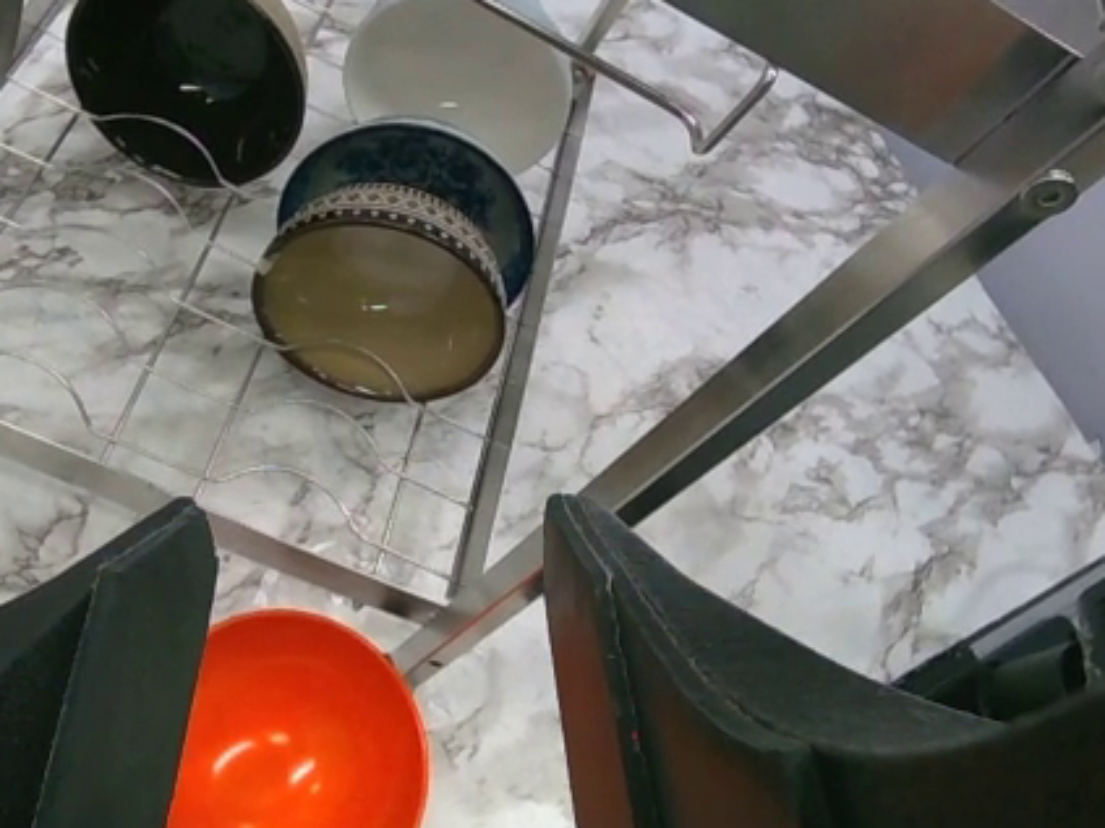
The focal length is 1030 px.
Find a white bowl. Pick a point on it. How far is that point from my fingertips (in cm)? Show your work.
Where the fingertips would meet: pixel (377, 517), depth ≈ 14.9 cm
White bowl: pixel (432, 56), depth ≈ 52.0 cm
Ahead = object depth − fingertip depth = 52.0 − 14.9 = 37.1 cm
Right of the fingertips ≈ 1.0 cm
Down from the fingertips ≈ -18.8 cm
Distance = √(ahead² + right² + down²) = √(37.1² + 1.0² + (-18.8)²) = 41.6 cm
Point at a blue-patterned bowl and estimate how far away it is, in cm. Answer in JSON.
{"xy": [427, 155], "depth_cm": 44.1}
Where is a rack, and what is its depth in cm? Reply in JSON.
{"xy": [137, 387], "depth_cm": 46.9}
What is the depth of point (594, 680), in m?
0.107
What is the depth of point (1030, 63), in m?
0.182
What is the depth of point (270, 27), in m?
0.440
